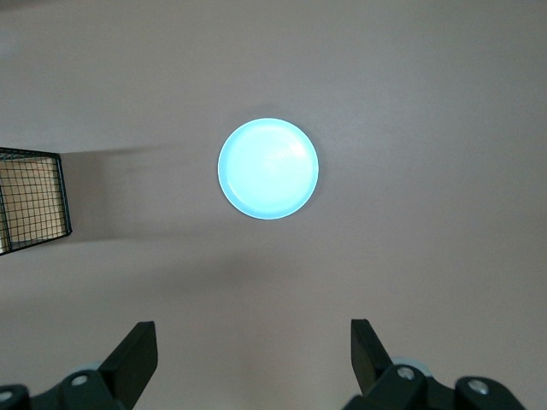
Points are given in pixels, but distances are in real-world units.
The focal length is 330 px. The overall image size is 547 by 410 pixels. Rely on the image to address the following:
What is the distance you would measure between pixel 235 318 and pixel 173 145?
35.8 cm

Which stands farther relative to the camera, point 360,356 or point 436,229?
point 436,229

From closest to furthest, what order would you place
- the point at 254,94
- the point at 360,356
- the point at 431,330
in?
the point at 360,356 < the point at 254,94 < the point at 431,330

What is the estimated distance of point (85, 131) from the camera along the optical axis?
0.623 meters

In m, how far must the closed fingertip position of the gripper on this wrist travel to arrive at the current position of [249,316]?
0.522

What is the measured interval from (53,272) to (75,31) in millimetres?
463

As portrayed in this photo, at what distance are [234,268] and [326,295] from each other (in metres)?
0.188

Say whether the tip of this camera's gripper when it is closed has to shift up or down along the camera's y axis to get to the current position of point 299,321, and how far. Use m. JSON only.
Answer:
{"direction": "down", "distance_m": 0.170}

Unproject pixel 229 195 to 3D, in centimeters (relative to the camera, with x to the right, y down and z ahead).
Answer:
(-8.7, -2.1, 62.2)

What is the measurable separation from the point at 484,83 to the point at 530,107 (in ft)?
0.317

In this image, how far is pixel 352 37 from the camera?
59.7 centimetres

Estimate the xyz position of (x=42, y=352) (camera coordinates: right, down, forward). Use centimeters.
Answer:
(-47.7, 29.9, 67.0)

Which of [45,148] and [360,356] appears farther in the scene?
[45,148]

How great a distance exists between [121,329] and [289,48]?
25.08 inches

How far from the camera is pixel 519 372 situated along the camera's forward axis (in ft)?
2.174

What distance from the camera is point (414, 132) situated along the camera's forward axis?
24.19 inches

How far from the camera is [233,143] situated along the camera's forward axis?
61.6 centimetres

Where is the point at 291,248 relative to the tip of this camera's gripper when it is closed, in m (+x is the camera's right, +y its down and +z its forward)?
(0.041, 0.023, 0.479)

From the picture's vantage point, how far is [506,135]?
611 mm

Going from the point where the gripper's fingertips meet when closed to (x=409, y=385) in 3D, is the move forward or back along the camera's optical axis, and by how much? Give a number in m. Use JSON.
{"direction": "back", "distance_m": 0.066}

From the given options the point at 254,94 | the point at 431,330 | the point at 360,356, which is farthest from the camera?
the point at 431,330

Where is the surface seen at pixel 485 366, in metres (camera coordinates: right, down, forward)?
(0.425, 0.323, 0.662)

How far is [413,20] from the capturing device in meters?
0.592

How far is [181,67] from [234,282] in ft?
1.380

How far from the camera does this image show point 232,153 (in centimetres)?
62.1

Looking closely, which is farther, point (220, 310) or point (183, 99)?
point (220, 310)

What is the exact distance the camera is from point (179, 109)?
618 mm
